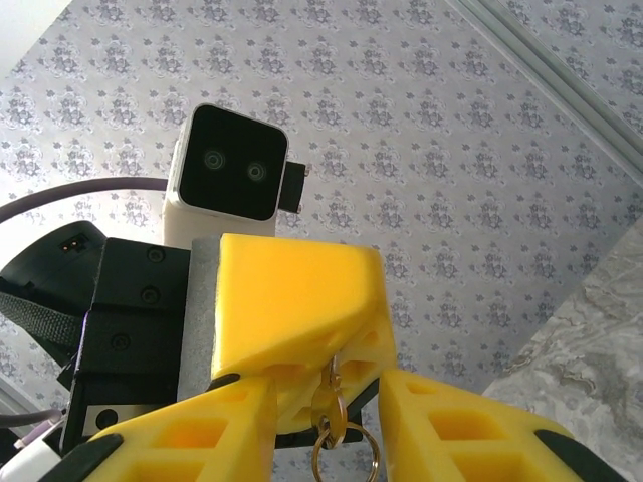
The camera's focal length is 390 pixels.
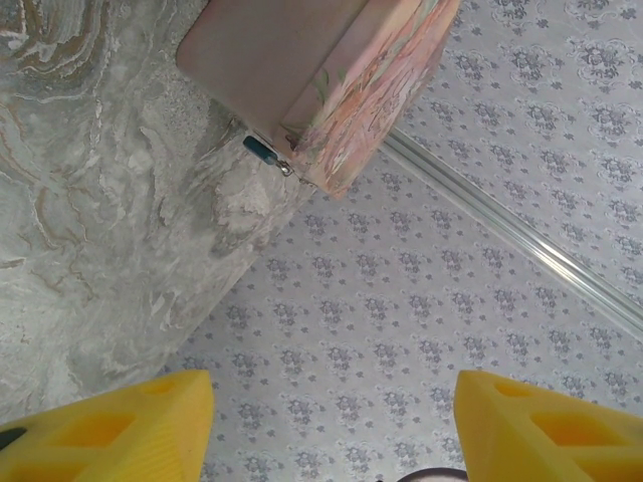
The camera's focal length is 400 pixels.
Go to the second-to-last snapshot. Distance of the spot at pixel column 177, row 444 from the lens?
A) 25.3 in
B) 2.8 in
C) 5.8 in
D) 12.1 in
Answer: B
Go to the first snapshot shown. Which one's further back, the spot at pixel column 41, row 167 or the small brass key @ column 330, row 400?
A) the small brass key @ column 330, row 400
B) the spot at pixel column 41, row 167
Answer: B
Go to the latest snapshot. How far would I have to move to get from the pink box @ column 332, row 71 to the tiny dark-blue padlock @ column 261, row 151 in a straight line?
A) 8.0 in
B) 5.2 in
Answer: B
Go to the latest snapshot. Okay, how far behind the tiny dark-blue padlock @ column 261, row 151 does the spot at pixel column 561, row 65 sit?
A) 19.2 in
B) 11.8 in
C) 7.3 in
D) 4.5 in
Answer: C
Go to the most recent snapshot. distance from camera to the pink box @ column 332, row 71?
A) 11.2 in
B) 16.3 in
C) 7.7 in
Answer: C
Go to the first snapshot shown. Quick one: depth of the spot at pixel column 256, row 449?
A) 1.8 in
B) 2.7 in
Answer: B
